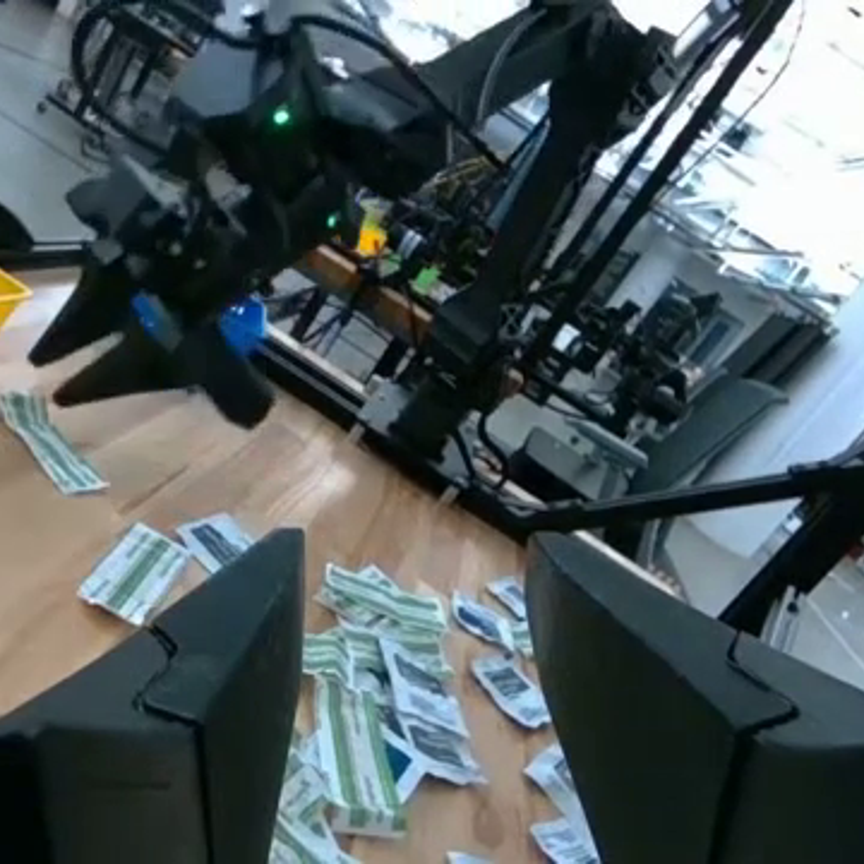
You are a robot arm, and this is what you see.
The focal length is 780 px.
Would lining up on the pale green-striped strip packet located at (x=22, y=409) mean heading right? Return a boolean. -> false
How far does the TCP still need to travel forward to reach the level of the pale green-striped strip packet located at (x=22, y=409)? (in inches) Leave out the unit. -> 13.6
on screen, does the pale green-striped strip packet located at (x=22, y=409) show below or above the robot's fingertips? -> above
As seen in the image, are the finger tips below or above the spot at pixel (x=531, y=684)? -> above
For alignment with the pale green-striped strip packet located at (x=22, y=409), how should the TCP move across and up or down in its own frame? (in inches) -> 8.1 to the left and 3.4 down
